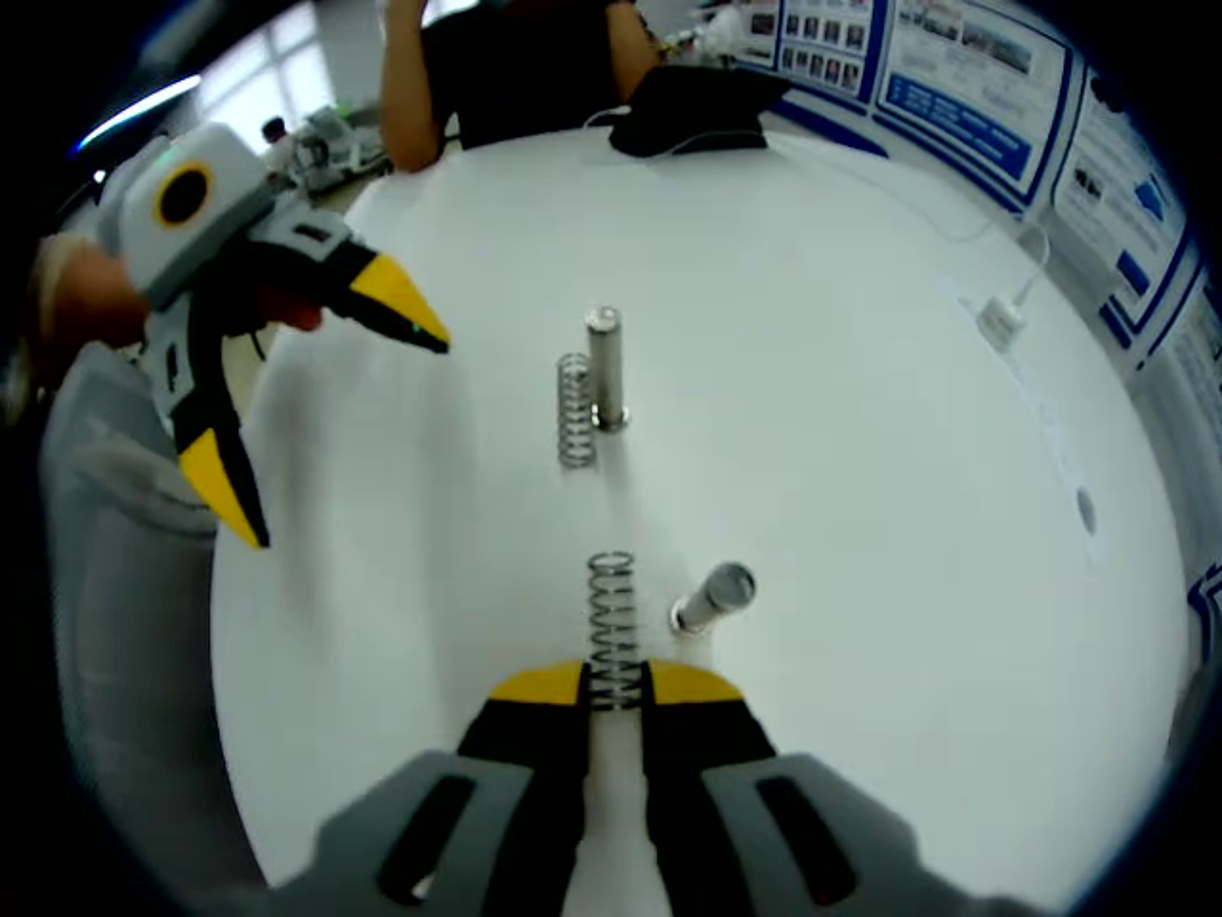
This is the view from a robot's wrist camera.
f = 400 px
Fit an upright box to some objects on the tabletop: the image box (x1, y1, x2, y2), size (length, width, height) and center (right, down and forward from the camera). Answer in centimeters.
1. silver metal pin: [668, 562, 756, 634]; [1.3, 1.1, 5.8]; [2.6, 4.3, 10.8] cm
2. silver metal pin: [586, 306, 630, 432]; [1.3, 1.2, 5.8]; [-0.2, -2.9, 15.0] cm

